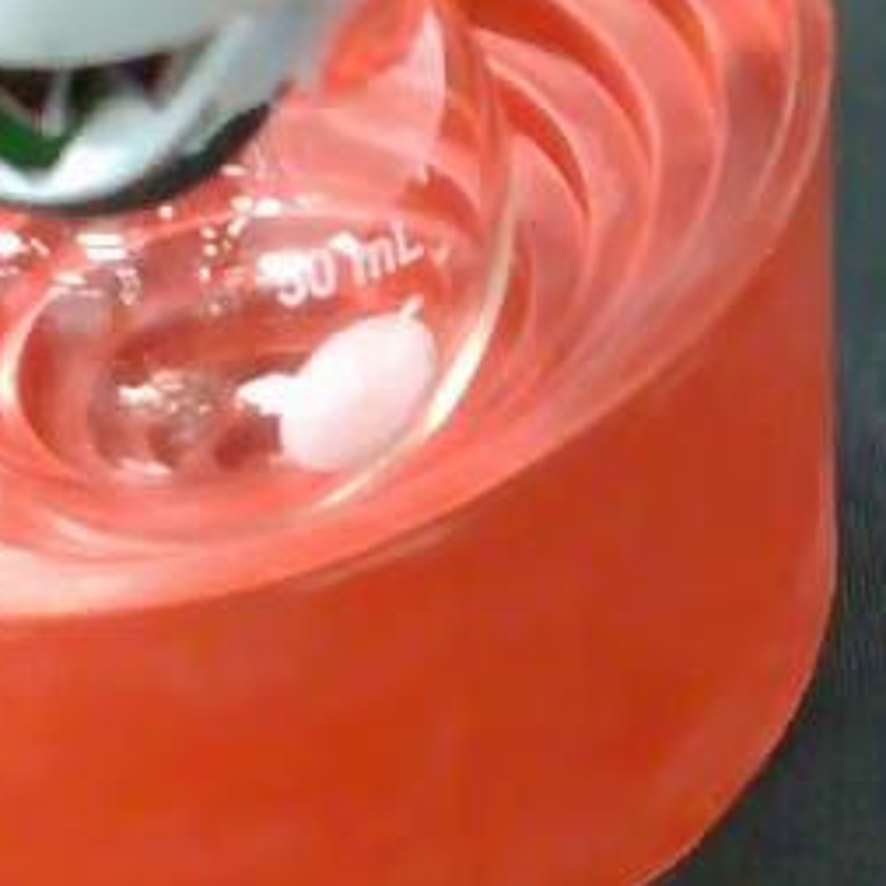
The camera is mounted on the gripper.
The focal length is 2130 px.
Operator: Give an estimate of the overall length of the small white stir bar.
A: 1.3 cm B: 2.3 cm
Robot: A: 1.3 cm
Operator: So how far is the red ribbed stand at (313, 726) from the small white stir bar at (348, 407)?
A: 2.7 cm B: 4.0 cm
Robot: A: 2.7 cm
